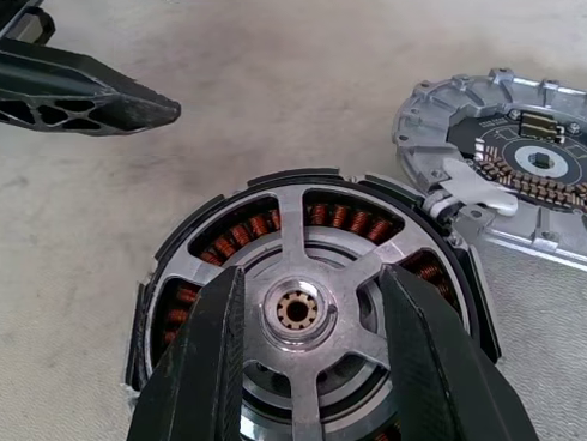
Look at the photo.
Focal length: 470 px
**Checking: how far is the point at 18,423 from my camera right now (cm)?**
From where the picture was taken, the point at 18,423 is about 13.1 cm away.

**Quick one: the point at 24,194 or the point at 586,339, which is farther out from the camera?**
Between the point at 24,194 and the point at 586,339, the one that lies farther from the camera is the point at 24,194.

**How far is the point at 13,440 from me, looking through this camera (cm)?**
The camera sees the point at 13,440 at a depth of 12.8 cm.

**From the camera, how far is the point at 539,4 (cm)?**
Seen from the camera, the point at 539,4 lies at a depth of 20.5 cm.

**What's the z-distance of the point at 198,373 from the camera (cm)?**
In this image, the depth of the point at 198,373 is roughly 7.0 cm.

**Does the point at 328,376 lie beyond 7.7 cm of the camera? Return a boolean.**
true

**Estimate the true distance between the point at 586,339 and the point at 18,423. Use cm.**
The Euclidean distance from the point at 586,339 to the point at 18,423 measures 15.8 cm.

